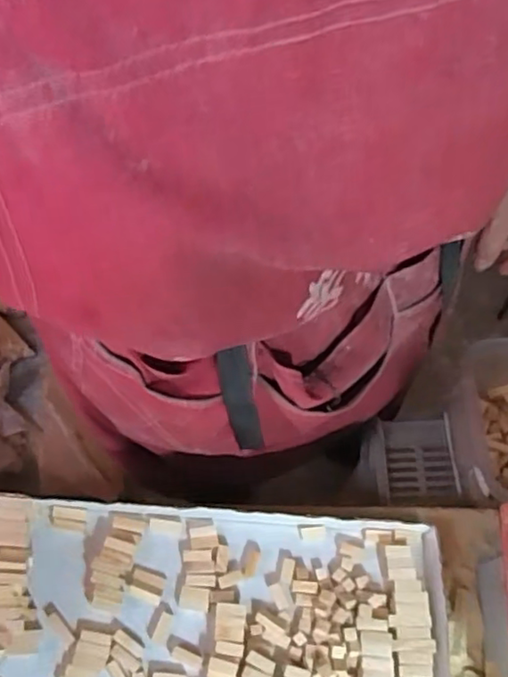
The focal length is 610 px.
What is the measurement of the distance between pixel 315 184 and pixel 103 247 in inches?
3.45

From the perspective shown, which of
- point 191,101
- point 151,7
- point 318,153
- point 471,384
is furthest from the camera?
point 471,384

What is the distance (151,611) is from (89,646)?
58 millimetres

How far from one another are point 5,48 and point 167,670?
1.479 ft

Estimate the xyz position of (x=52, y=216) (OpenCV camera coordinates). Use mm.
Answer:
(-72, -41, 230)

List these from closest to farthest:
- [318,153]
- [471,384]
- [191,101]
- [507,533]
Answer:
[191,101] → [318,153] → [507,533] → [471,384]

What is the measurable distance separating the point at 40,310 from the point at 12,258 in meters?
0.028

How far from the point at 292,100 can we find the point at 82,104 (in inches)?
2.86

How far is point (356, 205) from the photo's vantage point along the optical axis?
0.273 meters

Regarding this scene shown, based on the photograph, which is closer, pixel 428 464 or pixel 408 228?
pixel 408 228

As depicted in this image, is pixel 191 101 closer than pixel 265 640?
Yes

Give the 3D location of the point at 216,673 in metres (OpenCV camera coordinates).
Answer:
(-0.031, 0.278, 0.464)

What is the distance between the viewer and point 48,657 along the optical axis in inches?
18.46

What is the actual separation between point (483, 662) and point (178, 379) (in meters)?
0.364

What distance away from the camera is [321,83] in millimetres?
234

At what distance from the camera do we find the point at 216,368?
1.396ft

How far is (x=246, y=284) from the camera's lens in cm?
28.7

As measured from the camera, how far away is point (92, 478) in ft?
3.176

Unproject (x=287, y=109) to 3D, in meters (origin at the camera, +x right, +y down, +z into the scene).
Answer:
(0.011, -0.077, 0.239)

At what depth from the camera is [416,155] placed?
10.36 inches

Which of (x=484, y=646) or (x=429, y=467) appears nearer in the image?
(x=484, y=646)

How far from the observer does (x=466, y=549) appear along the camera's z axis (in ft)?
1.800

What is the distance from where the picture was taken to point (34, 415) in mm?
1356
